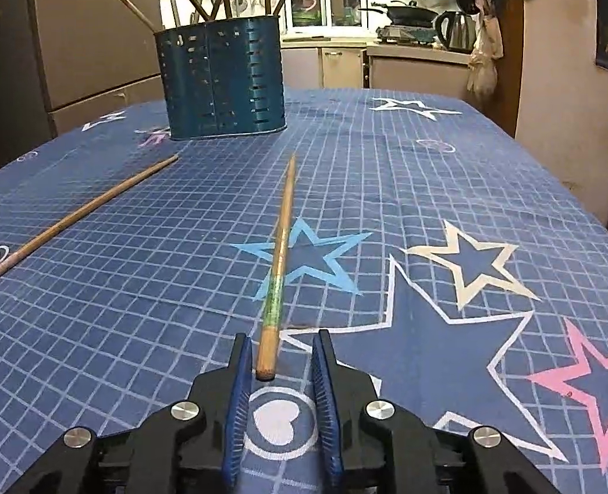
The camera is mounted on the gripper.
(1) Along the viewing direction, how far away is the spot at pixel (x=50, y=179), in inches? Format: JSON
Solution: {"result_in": 13.3}
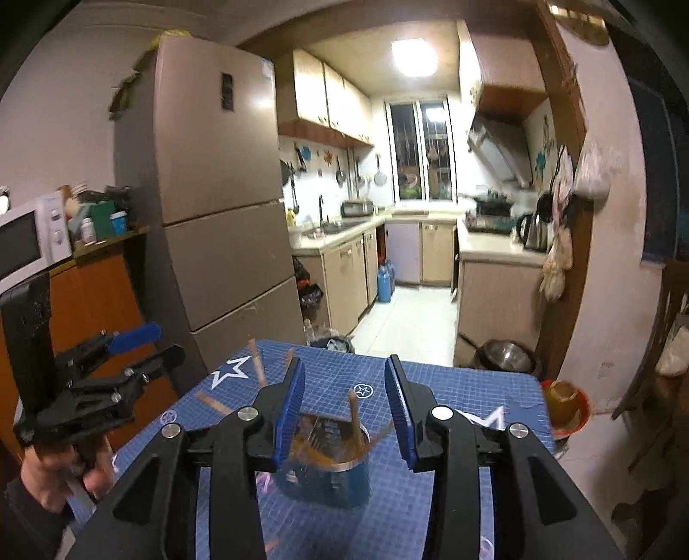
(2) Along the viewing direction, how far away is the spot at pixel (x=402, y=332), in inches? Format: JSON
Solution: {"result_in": 82.1}
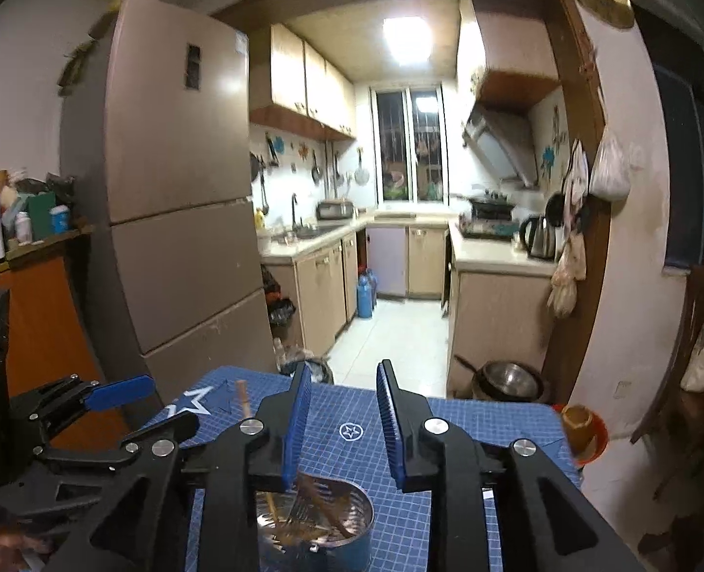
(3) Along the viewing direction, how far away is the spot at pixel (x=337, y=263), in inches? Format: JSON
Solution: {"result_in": 82.3}
